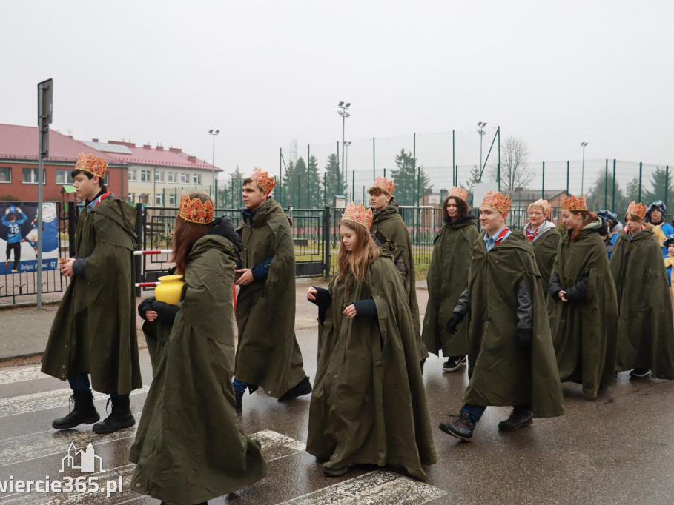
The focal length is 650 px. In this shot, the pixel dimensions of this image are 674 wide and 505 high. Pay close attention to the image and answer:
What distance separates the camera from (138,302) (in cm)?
1153

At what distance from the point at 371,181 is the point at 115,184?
141 feet

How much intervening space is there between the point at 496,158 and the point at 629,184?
245 inches

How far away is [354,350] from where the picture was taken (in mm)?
4429

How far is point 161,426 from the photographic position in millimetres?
3593

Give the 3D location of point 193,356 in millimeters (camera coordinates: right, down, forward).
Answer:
(-808, 588, 3657)

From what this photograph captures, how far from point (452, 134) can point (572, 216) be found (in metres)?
18.6

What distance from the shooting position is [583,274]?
6.73m

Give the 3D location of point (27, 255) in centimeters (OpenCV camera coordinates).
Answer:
(-522, 6, 1094)

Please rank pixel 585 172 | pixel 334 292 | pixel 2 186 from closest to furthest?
pixel 334 292, pixel 585 172, pixel 2 186

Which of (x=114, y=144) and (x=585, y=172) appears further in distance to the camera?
(x=114, y=144)

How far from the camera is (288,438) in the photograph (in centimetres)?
523

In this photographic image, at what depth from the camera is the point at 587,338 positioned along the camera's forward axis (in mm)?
6709

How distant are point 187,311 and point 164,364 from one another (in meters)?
0.36

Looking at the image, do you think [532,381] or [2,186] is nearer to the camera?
[532,381]

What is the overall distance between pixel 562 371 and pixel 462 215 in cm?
210

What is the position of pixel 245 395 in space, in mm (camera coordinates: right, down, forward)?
(-933, 1449, 6571)

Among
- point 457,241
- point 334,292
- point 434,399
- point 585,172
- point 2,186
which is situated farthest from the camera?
point 2,186

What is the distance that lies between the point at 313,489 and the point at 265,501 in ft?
1.17

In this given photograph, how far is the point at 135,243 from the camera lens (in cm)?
547

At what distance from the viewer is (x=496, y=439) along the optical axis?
5.41m

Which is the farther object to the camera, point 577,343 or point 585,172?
point 585,172

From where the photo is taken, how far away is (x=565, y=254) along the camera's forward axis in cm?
690
